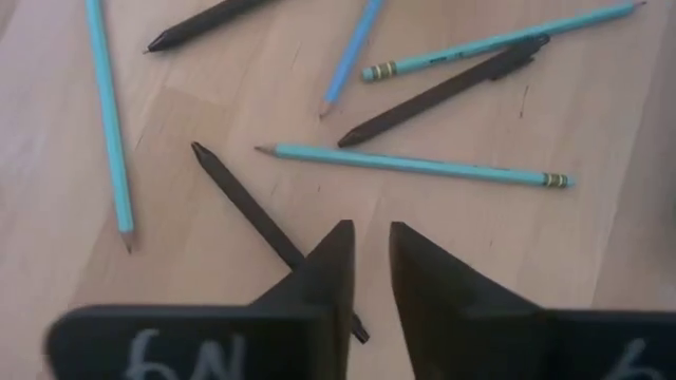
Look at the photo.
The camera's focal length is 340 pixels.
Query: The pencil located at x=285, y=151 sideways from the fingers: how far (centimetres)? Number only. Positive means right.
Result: -4.0
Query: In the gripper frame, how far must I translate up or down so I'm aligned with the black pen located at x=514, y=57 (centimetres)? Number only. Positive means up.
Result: 5.7
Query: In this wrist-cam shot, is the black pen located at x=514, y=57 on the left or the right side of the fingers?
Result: right
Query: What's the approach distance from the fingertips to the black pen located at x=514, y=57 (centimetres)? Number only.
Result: 12.9
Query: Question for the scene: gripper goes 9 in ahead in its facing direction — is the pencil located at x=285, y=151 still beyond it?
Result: No
